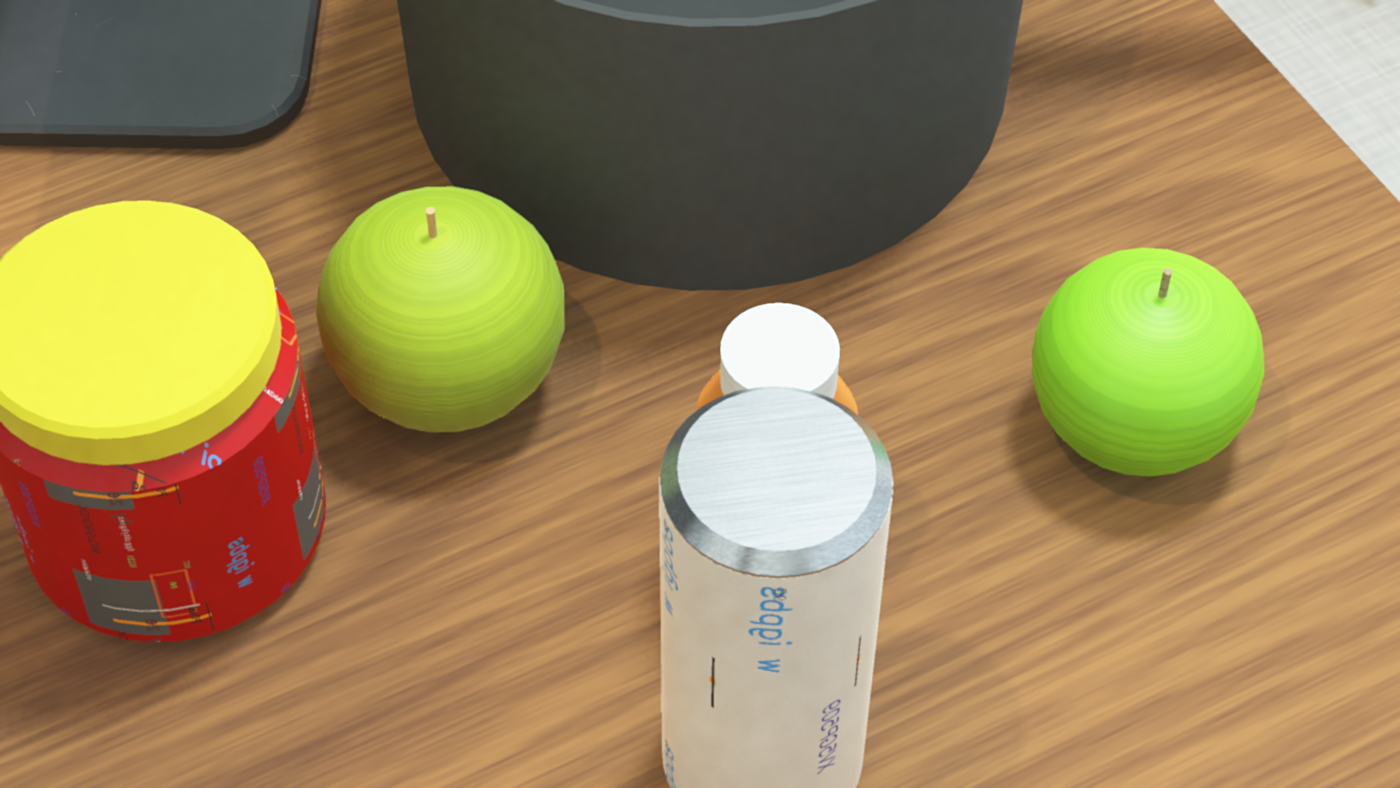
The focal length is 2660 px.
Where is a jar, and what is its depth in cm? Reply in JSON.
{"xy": [154, 422], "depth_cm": 65.4}
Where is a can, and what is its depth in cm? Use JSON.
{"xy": [770, 590], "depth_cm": 59.2}
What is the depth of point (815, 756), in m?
0.657
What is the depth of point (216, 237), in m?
0.690
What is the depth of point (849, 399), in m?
0.693
